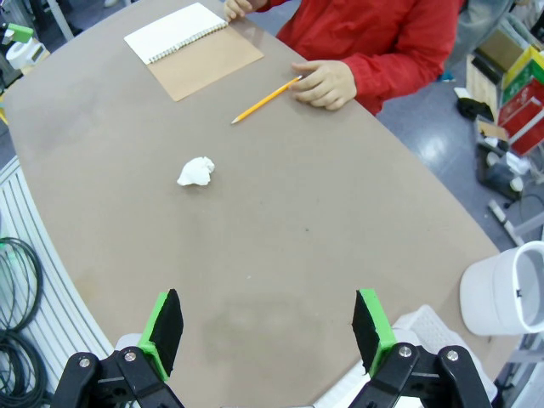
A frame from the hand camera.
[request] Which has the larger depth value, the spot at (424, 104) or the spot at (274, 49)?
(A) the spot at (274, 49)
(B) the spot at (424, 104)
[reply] B
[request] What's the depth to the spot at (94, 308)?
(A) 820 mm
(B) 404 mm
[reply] B
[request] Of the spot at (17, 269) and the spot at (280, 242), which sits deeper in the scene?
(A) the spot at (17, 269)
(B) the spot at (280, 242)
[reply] A
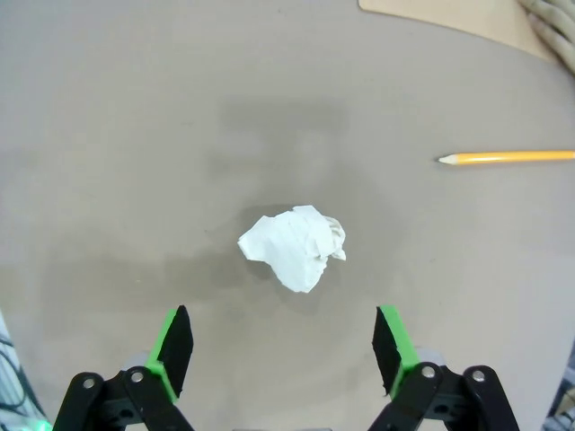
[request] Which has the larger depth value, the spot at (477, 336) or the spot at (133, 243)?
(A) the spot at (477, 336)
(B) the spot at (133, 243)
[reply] A
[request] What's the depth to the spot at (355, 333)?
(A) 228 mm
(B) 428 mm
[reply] A
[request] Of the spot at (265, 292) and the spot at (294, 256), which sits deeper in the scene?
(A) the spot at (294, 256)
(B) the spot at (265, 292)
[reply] B
